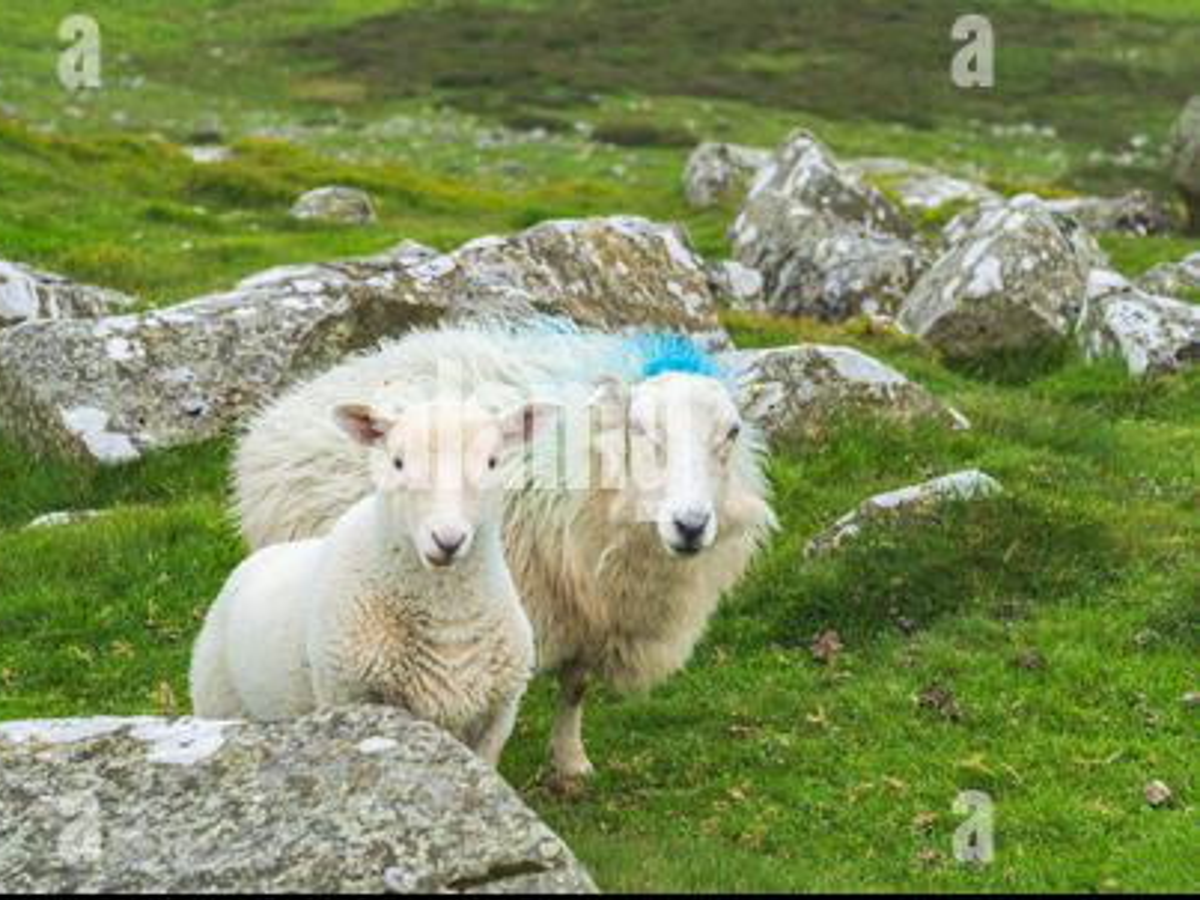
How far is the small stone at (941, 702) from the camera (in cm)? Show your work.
Endpoints: (916, 694), (962, 716)
True span ≈ 28.9 cm
Span in pixels = √((962 − 916)² + (716 − 694)²) = 51 px
Focal length ≈ 1950 px
Depth = focal length × true span ÷ span in pixels = 1950 × 28.9 ÷ 51 = 1105.0 cm
